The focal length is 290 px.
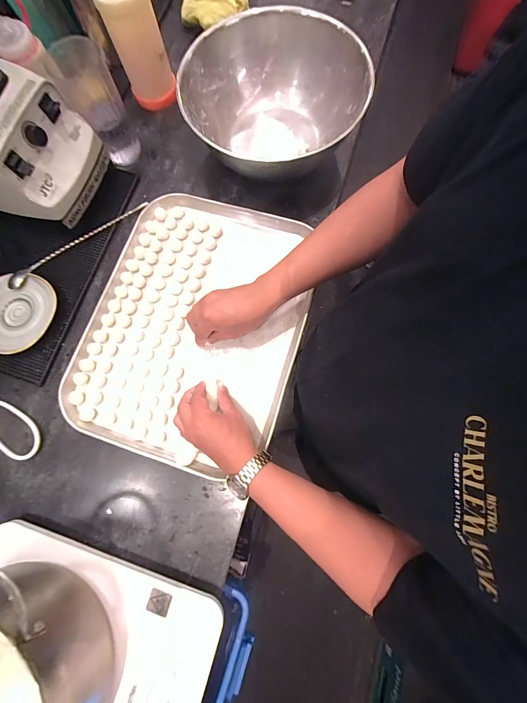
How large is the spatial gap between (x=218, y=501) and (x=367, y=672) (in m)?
1.312

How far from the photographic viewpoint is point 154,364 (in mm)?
508

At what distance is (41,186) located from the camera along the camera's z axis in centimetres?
45.5

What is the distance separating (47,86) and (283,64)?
426mm

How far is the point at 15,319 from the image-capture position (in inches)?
20.21

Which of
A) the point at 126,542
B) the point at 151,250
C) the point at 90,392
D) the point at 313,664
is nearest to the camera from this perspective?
the point at 126,542

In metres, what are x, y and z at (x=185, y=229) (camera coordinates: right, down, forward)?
(-0.149, -0.233, 0.551)

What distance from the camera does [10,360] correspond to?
1.648 feet

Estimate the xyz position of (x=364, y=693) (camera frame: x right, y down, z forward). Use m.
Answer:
(0.381, 1.284, 1.080)

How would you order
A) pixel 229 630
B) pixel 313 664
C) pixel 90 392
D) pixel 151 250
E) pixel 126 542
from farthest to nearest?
pixel 313 664, pixel 229 630, pixel 151 250, pixel 90 392, pixel 126 542

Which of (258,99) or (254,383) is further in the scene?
(258,99)

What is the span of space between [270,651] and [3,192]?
166.7 centimetres

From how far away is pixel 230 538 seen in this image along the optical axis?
440mm

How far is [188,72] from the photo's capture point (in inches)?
19.95

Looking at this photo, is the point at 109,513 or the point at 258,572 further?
the point at 258,572

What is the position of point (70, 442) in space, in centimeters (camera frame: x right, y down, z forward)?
(-32.2, 15.1, 48.0)

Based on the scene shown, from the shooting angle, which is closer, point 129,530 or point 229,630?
point 129,530

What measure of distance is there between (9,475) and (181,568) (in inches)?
12.63

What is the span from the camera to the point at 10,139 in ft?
1.347

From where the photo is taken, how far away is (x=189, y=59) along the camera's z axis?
0.493m

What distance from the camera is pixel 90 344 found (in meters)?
0.500

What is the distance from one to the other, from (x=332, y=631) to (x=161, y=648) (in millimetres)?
1196

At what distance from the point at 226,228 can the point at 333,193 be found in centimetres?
22.4
